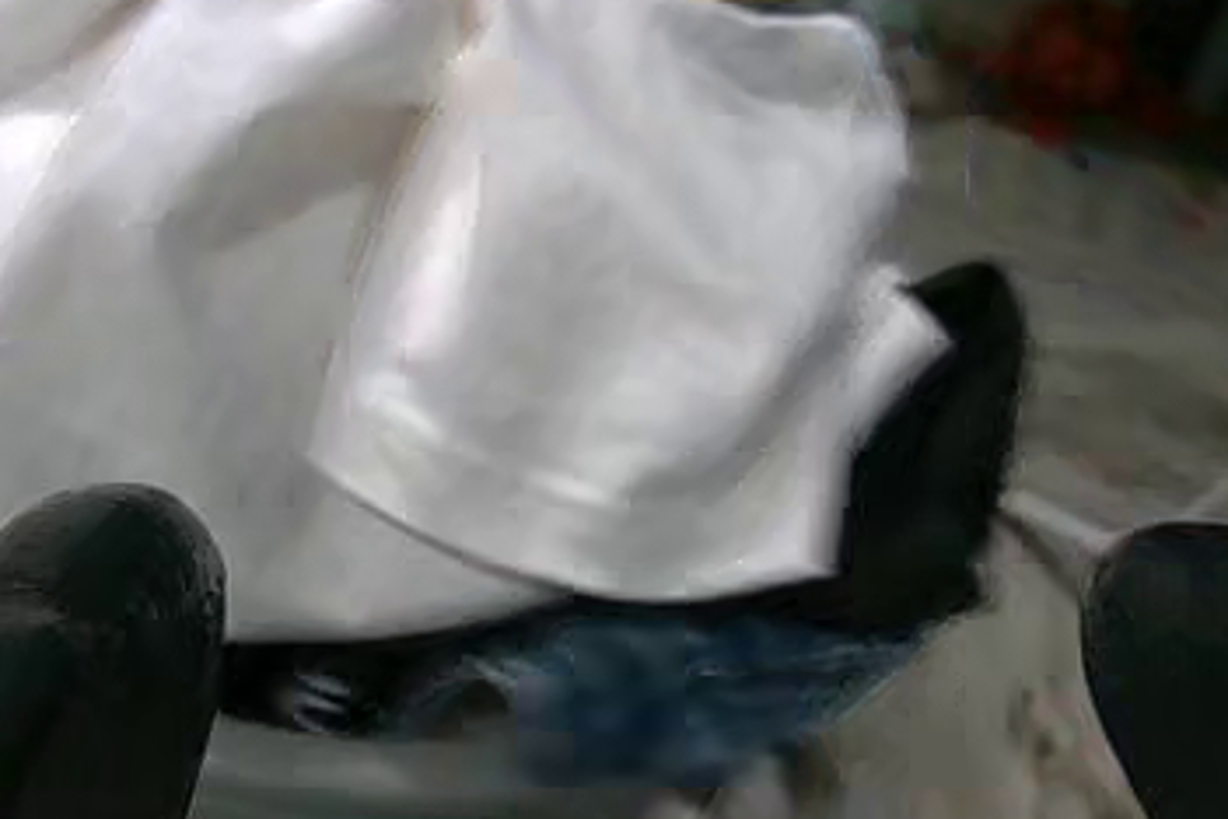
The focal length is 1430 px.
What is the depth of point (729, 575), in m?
0.273
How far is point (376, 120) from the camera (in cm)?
27.8
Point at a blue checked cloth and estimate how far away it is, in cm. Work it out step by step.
Position in the image: (669, 701)
Endpoints: (654, 621), (654, 778)
Span in the image = 778 - 621 = 157 px
True span ≈ 3.3 cm
Depth = focal length * true span / span in the image = 1430 * 3.3 / 157 = 30.1 cm
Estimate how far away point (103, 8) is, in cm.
28.3
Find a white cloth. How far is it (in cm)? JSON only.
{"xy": [71, 120], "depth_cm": 26.7}
